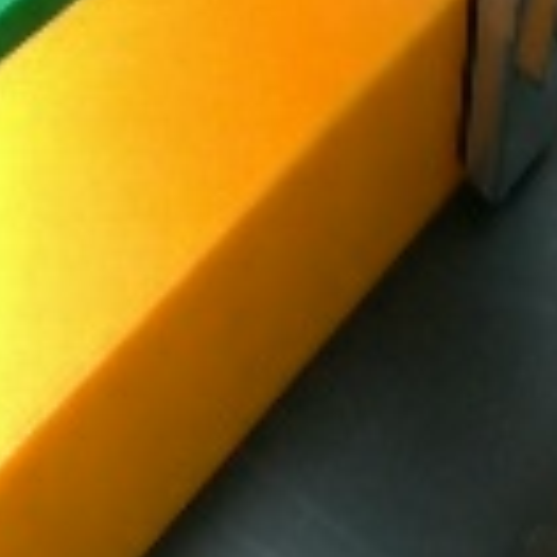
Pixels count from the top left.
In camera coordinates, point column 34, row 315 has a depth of 9.3 centimeters.
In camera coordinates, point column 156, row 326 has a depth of 9.3 centimeters.
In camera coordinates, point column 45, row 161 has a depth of 10.2 centimeters.
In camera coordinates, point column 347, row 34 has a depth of 10.7 centimeters.
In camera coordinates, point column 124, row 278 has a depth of 9.4 centimeters.
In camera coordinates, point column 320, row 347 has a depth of 13.2 centimeters.
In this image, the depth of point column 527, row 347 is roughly 12.8 centimeters.
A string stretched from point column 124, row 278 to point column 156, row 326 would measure 0.5 centimeters.
